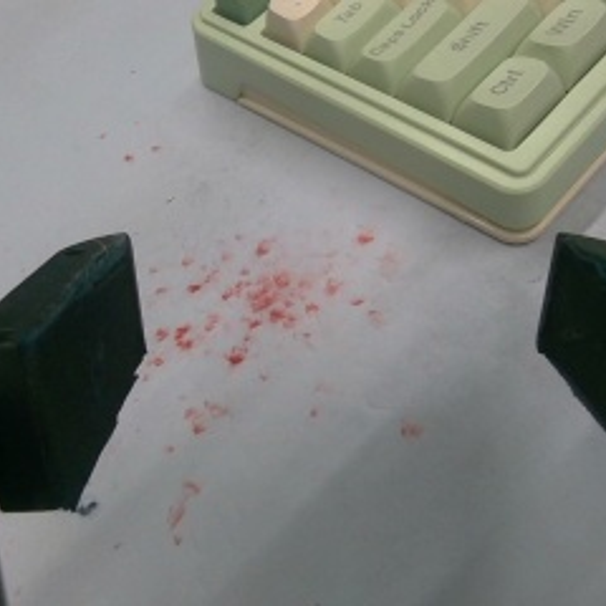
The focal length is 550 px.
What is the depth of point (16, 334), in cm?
7.0
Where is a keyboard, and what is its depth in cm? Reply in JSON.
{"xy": [475, 94], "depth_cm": 13.4}
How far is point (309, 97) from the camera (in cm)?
16.6
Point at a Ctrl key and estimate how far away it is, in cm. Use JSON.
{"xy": [511, 99], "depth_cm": 13.0}
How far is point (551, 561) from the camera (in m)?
0.106
